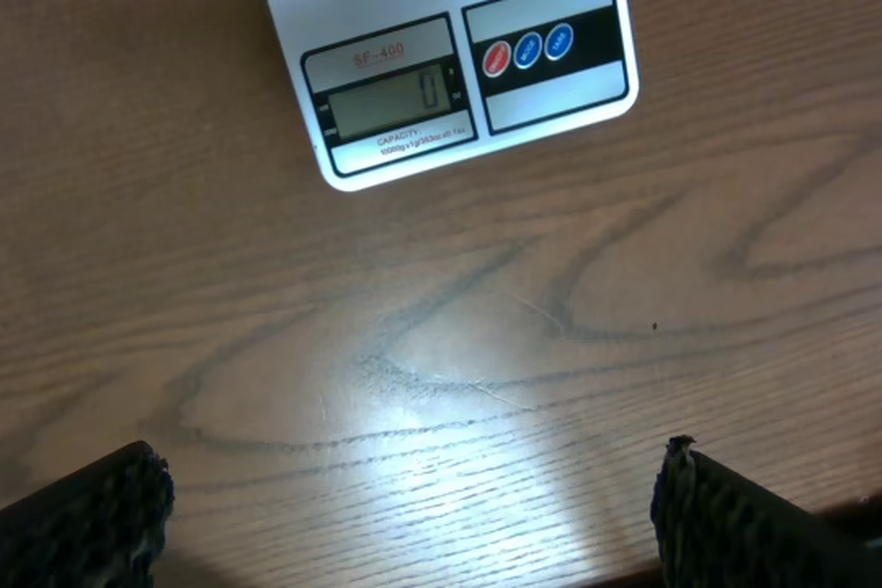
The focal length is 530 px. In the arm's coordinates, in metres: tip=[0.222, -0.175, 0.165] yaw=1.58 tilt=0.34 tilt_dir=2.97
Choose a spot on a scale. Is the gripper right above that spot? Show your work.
Scale: pixel (440, 80)
Spot straight below the gripper: (392, 320)
Gap right in the picture ≈ 0.020 m
Gap up in the picture ≈ 0.112 m
Picture right, in the arm's axes = (cos(yaw), sin(yaw)) = (cos(1.58), sin(1.58)) = (-0.009, 1.000)
Picture up, in the arm's axes = (-sin(yaw), cos(yaw)) = (-1.000, -0.009)
Move = gap right * picture right + gap up * picture up = 0.020 * (-0.009, 1.000) + 0.112 * (-1.000, -0.009) = (-0.112, 0.019) m
Goal = tip + move = (0.222, -0.175) + (-0.112, 0.019) = (0.110, -0.156) m
Length of the move = sqrt((-0.112)^2 + 0.019^2) = 0.114 m
Lined up (within 0.02 m)? 0.114 >= 0.02, so no
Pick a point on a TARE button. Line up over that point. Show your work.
TARE button: pixel (561, 38)
Spot straight below the gripper: (392, 320)
Gap right in the picture ≈ 0.073 m
Gap up in the picture ≈ 0.131 m
Picture right, in the arm's axes = (cos(yaw), sin(yaw)) = (cos(1.58), sin(1.58)) = (-0.009, 1.000)
Picture up, in the arm's axes = (-sin(yaw), cos(yaw)) = (-1.000, -0.009)
Move = gap right * picture right + gap up * picture up = 0.073 * (-0.009, 1.000) + 0.131 * (-1.000, -0.009) = (-0.132, 0.072) m
Goal = tip + move = (0.222, -0.175) + (-0.132, 0.072) = (0.090, -0.103) m
Length of the move = sqrt((-0.132)^2 + 0.072^2) = 0.150 m
Already lined up (within 0.02 m)? 0.150 >= 0.02, so no
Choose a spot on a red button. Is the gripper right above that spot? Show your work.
Red button: pixel (498, 56)
Spot straight below the gripper: (392, 320)
Gap right in the picture ≈ 0.045 m
Gap up in the picture ≈ 0.123 m
Picture right, in the arm's axes = (cos(yaw), sin(yaw)) = (cos(1.58), sin(1.58)) = (-0.009, 1.000)
Picture up, in the arm's axes = (-sin(yaw), cos(yaw)) = (-1.000, -0.009)
Move = gap right * picture right + gap up * picture up = 0.045 * (-0.009, 1.000) + 0.123 * (-1.000, -0.009) = (-0.123, 0.044) m
Goal = tip + move = (0.222, -0.175) + (-0.123, 0.044) = (0.099, -0.131) m
Length of the move = sqrt((-0.123)^2 + 0.044^2) = 0.131 m
Lined up (within 0.02 m)? 0.131 >= 0.02, so no
